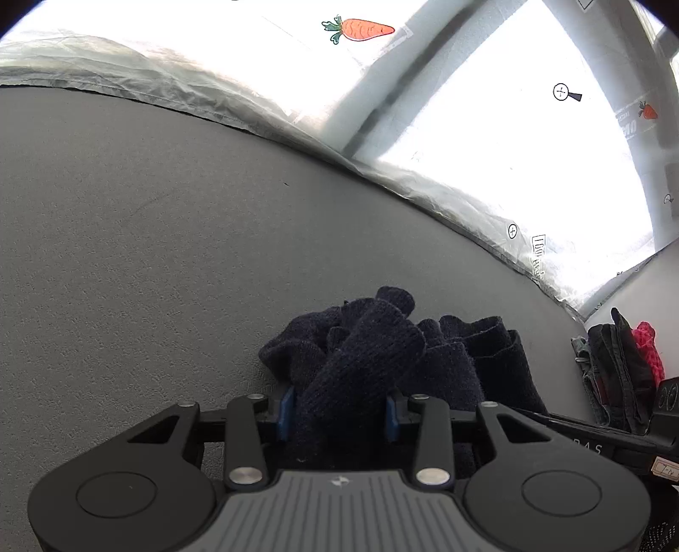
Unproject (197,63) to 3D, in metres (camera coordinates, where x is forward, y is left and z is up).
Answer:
(0.235, 0.150, 0.261)

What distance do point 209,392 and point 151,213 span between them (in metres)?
0.149

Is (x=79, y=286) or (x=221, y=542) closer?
(x=221, y=542)

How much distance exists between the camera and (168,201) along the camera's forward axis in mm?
225

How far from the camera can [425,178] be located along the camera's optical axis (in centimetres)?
40.2

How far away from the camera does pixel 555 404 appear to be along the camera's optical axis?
1.356 feet

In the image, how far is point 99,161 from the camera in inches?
7.91

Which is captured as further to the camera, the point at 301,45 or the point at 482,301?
the point at 482,301

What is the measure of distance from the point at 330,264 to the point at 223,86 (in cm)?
23.7

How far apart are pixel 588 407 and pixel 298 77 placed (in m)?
0.785

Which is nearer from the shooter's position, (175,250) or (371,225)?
(175,250)

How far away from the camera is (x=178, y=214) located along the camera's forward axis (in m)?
0.224

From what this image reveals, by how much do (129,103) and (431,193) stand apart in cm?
41.9

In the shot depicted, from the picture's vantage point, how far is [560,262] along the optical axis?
0.605 metres

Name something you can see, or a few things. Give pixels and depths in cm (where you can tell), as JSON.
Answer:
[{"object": "dark navy knitted garment", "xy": [374, 353]}, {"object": "grey table", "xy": [149, 255], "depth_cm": 19.3}]

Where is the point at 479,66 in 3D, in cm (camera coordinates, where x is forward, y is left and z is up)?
(25.0, -16.0, 27.3)

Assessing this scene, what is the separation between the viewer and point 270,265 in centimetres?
25.0

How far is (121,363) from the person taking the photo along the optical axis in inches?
5.86
